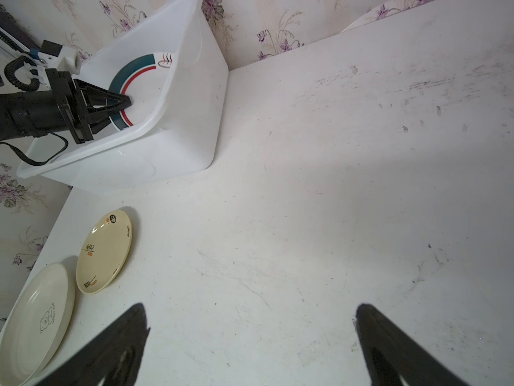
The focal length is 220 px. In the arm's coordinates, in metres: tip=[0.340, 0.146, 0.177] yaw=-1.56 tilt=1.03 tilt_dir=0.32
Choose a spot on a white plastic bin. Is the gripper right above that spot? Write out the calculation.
White plastic bin: pixel (165, 148)
Going straight down, the gripper lands at: (321, 317)
Error right in the picture ~ -0.183 m
Error up in the picture ~ 0.208 m
Picture right, in the arm's axes = (cos(yaw), sin(yaw)) = (cos(-1.56), sin(-1.56)) = (0.011, -1.000)
Picture up, in the arm's axes = (-sin(yaw), cos(yaw)) = (1.000, 0.011)
Move = error right * picture right + error up * picture up = -0.183 * (0.011, -1.000) + 0.208 * (1.000, 0.011) = (0.206, 0.185) m
New position = tip + move = (0.340, 0.146) + (0.206, 0.185) = (0.546, 0.331) m
Length of the move = sqrt(0.206**2 + 0.185**2) = 0.277 m
Lined up (within 0.02 m)? 0.277 >= 0.02, so no
